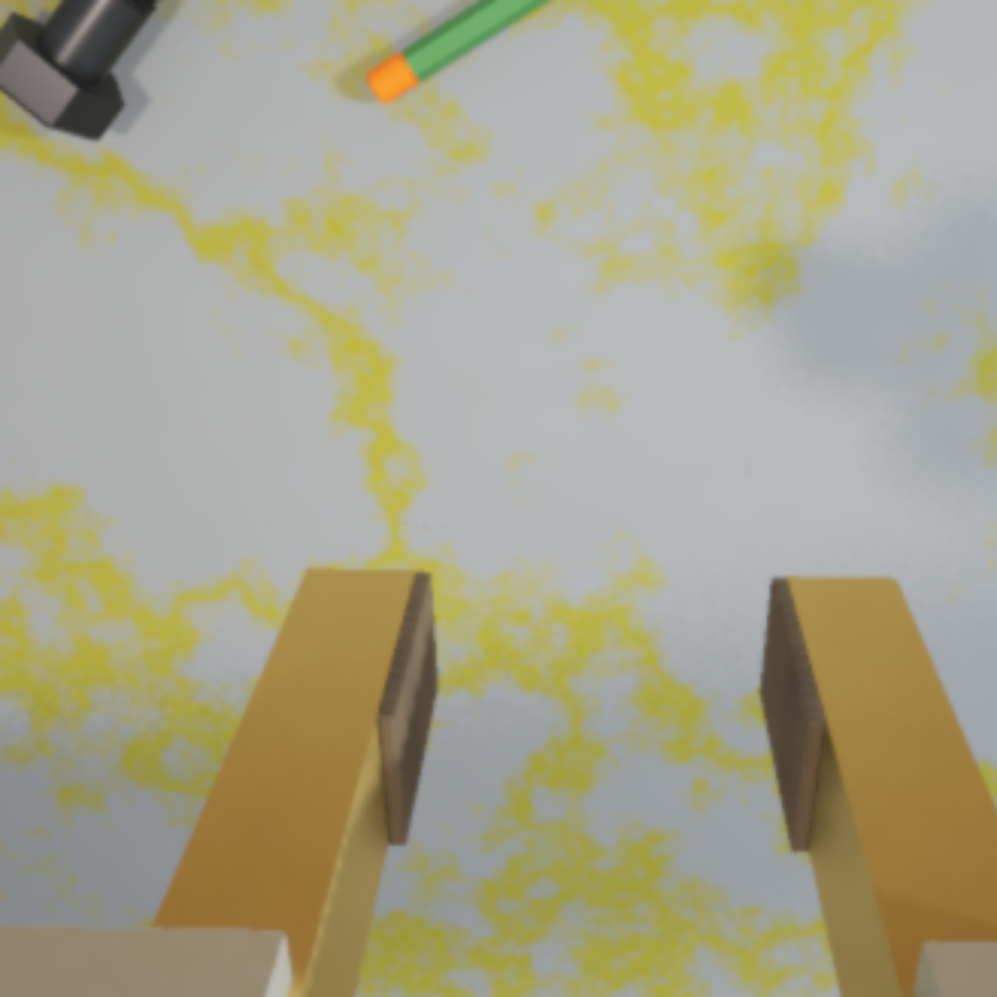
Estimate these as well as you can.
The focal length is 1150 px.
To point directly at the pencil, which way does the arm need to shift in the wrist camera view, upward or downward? up
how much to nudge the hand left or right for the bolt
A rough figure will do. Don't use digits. left fourteen centimetres
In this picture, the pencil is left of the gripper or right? left
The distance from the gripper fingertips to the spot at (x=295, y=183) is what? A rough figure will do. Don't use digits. twenty-five centimetres
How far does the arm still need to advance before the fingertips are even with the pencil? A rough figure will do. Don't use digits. twenty-three centimetres
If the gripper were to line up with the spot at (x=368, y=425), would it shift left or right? left
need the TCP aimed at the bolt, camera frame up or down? up
